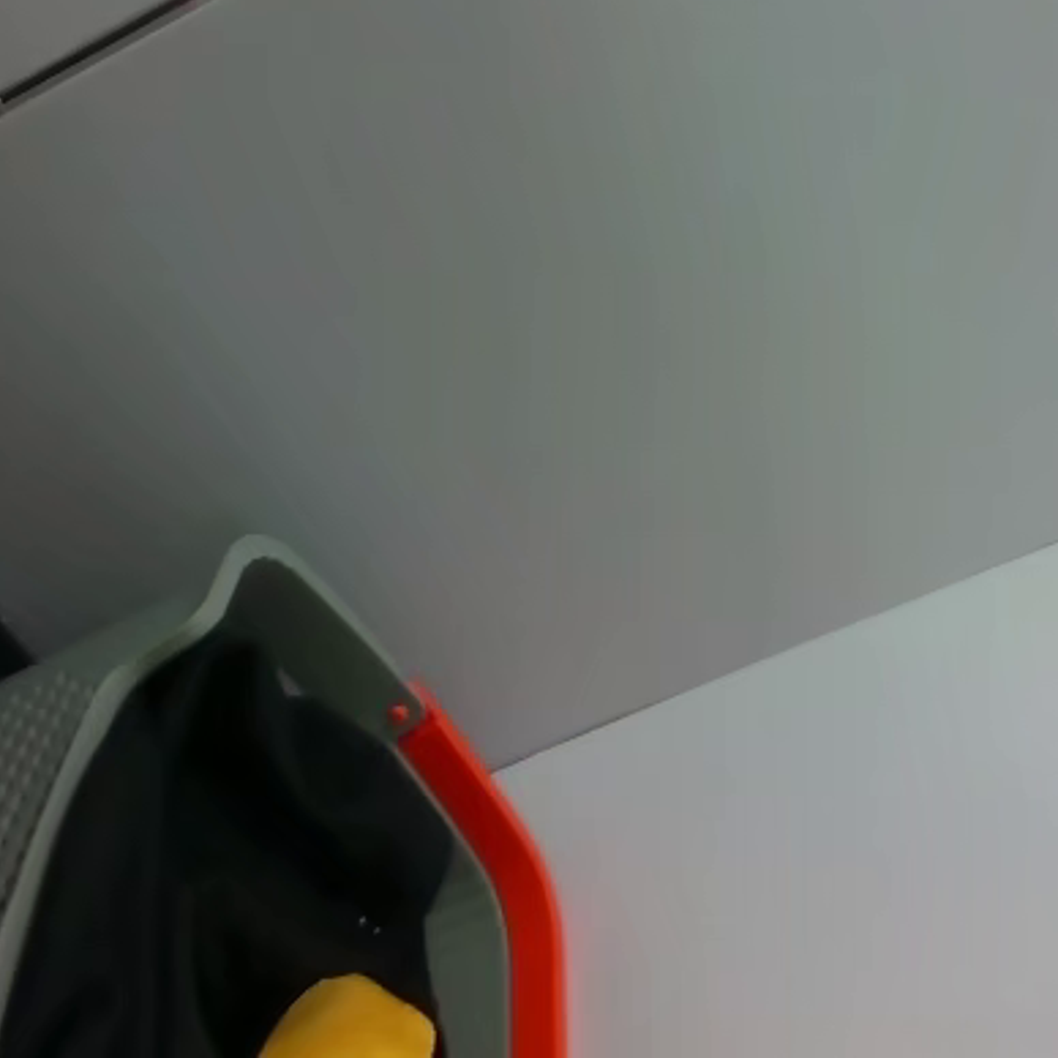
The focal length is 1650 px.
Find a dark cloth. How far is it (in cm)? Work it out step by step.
Pixel: (252, 852)
Opposite edges: (55, 848), (448, 848)
Span in the image = 448 - 55 = 393 px
Real span ≈ 13.5 cm
Distance = focal length * real span / span in the image = 1650 * 13.5 / 393 = 56.7 cm
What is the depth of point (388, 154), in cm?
67.2
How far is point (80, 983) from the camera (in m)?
0.48
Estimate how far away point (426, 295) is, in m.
0.70
